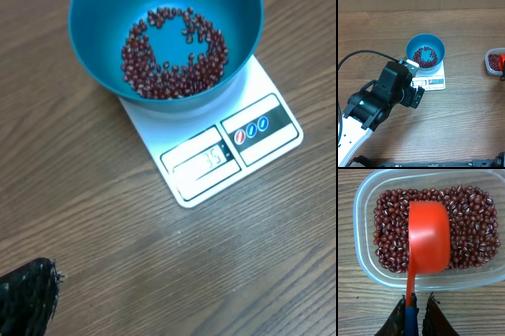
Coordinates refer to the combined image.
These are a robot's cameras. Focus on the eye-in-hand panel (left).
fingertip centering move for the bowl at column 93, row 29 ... left 105 millimeters, then up 65 millimeters
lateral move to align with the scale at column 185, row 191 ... left 18 millimeters
